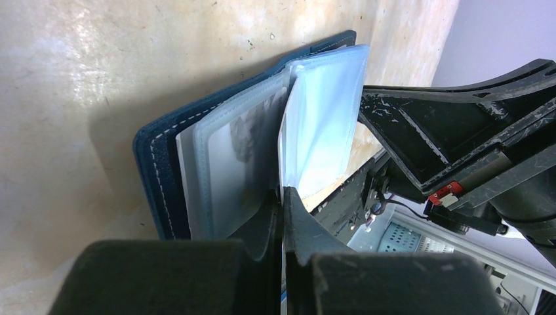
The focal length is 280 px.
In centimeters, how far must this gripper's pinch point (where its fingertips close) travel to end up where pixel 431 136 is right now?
10.9

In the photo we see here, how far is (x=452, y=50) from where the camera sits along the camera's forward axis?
1.930ft

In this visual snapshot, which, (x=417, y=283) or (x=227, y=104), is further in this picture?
(x=227, y=104)

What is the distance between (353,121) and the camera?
0.620ft

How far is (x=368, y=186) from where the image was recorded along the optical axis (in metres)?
0.36

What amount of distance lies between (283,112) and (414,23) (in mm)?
265

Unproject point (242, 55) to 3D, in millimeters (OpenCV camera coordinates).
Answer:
(-15, -40, 110)

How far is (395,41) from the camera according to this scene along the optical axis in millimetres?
270

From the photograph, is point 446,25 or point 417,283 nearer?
point 417,283

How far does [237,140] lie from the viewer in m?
0.10

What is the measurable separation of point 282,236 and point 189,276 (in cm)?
5.5

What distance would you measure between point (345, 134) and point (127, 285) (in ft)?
0.56

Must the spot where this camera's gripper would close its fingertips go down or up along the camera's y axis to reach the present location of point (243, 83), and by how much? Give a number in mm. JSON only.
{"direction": "up", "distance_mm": 49}

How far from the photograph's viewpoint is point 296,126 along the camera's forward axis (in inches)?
5.47

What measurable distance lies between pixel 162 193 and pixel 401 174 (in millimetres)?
380

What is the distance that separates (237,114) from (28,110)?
5.5cm

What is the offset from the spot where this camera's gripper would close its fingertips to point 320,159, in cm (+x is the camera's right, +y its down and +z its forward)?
(2.3, -1.8, 2.7)

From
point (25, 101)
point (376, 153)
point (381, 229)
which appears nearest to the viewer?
point (25, 101)

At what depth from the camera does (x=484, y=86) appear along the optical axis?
0.18 m

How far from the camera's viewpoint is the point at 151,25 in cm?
7.7

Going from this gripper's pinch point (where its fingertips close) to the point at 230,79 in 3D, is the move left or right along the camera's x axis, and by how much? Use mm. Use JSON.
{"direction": "left", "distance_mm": 20}

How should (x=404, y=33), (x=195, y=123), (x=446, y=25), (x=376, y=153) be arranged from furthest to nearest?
(x=446, y=25) > (x=376, y=153) > (x=404, y=33) > (x=195, y=123)

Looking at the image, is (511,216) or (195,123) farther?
(511,216)

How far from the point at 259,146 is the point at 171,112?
3.8cm

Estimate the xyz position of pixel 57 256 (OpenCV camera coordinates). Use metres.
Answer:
(-0.062, 0.027, 0.077)

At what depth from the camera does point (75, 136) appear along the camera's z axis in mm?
71

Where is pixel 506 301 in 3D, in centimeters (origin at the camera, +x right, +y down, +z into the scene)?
(65.8, 42.3, 82.4)
